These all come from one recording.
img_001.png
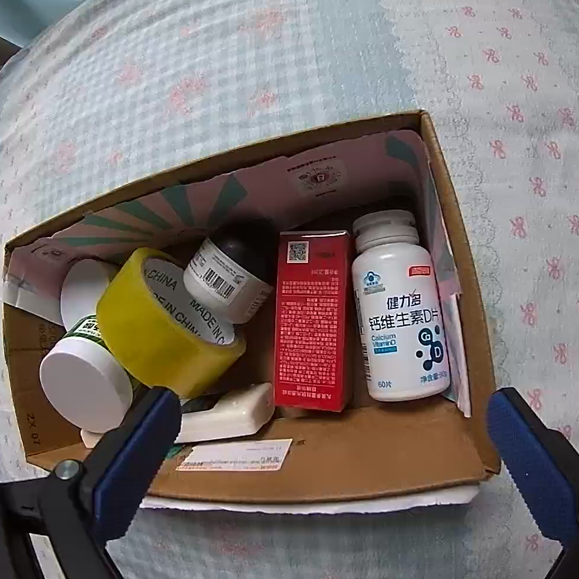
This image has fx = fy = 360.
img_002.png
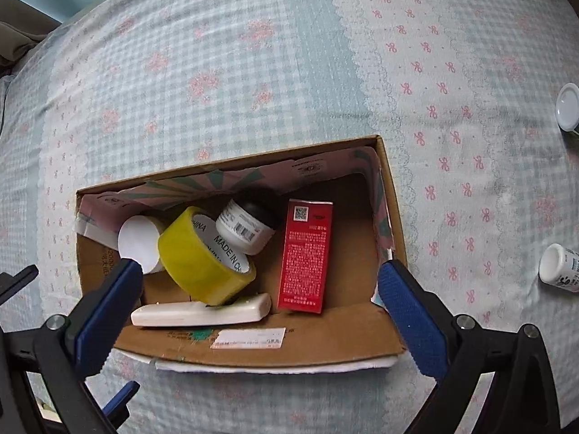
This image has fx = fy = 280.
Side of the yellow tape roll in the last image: left.
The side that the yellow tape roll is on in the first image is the left.
